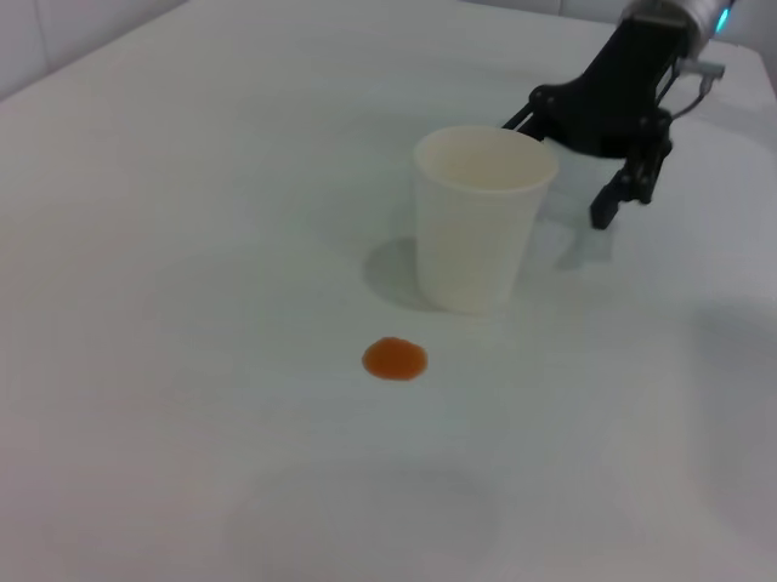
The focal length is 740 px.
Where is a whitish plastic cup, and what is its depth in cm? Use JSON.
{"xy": [478, 227], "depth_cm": 36.4}
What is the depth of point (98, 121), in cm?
53.8
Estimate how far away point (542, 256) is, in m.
0.449
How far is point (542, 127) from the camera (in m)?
0.436
